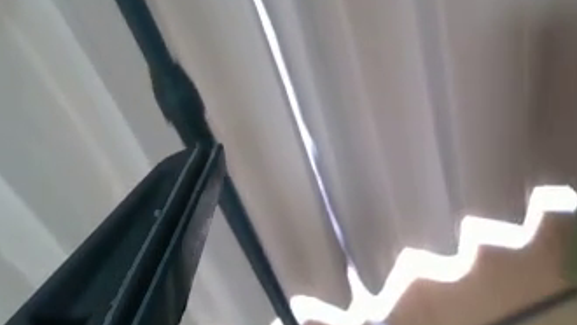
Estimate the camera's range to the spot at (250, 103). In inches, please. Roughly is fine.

Around 30 in.

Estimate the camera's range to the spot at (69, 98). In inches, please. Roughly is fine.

Around 28 in.

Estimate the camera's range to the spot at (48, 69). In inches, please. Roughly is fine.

Around 26 in.

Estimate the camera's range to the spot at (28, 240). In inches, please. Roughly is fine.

Around 33 in.

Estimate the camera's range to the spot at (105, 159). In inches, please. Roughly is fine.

Around 30 in.

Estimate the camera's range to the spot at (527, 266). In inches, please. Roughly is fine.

Around 45 in.

